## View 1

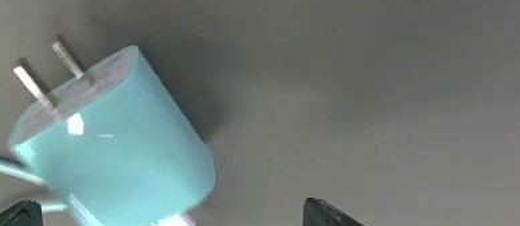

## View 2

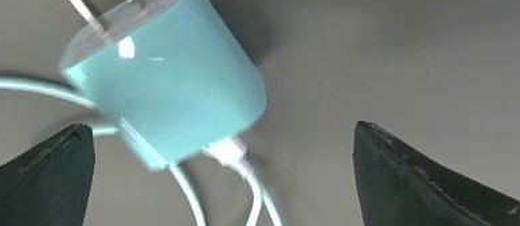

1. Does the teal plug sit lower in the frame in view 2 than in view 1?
no
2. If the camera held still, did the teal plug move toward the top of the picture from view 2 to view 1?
no
